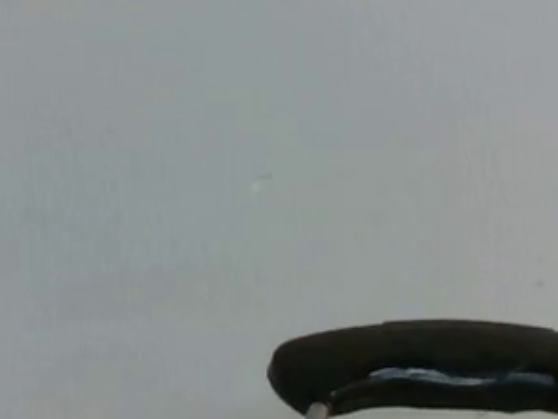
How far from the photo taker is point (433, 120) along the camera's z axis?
0.359 metres

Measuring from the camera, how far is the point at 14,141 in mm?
323

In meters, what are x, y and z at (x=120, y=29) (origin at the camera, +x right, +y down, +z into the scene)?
(-0.044, -0.050, 0.316)

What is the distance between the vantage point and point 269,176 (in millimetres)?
353

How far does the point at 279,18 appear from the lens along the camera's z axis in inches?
12.93

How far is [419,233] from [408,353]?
0.108 metres

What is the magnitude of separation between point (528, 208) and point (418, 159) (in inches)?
1.77

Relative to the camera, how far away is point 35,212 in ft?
1.101

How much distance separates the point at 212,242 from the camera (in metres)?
0.359

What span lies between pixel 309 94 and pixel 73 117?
0.230ft

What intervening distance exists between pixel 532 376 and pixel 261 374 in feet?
0.437

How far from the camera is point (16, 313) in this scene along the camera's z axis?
0.350 meters

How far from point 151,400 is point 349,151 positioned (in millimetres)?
107

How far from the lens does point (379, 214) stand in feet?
1.215

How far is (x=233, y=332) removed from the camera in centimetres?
37.7

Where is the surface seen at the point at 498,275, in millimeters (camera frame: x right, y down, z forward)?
(73, 22, 394)

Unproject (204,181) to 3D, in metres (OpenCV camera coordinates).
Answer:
(-0.022, -0.008, 0.347)

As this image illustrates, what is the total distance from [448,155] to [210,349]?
0.099 metres
